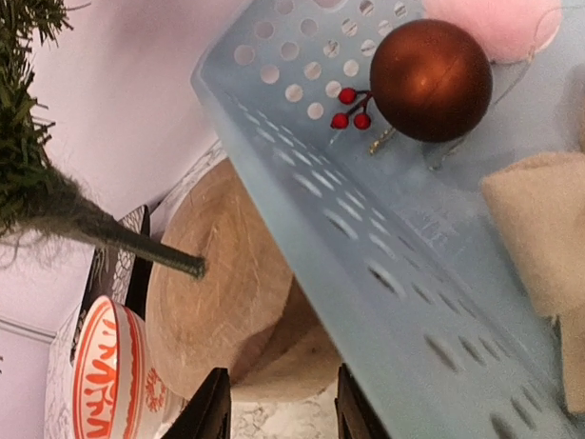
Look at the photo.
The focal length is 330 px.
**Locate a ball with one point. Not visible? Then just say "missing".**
429,81

